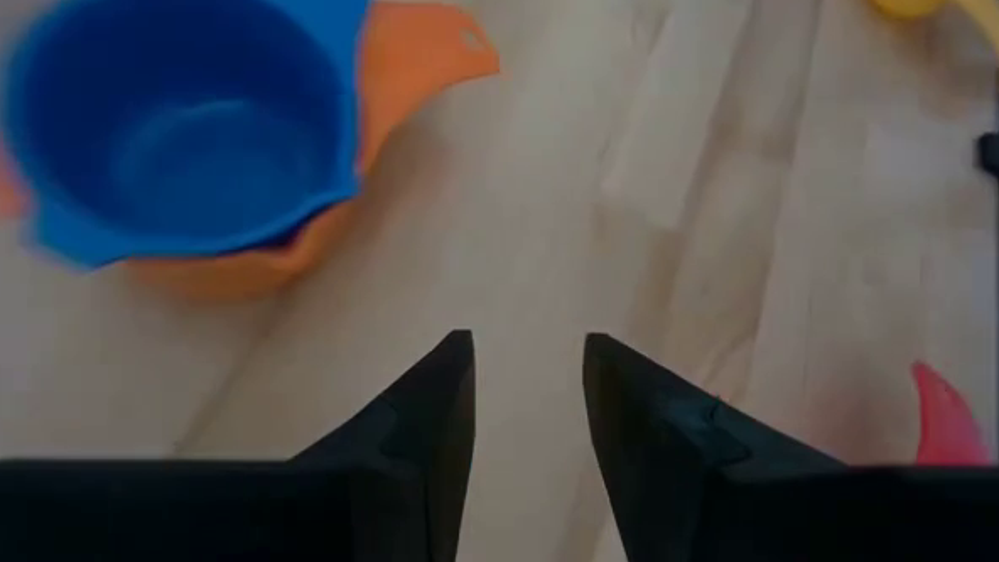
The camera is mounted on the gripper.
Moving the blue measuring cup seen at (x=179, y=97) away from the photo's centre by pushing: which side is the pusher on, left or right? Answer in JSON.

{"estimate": "right"}

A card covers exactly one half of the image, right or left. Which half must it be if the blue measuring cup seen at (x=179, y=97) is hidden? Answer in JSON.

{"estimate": "left"}

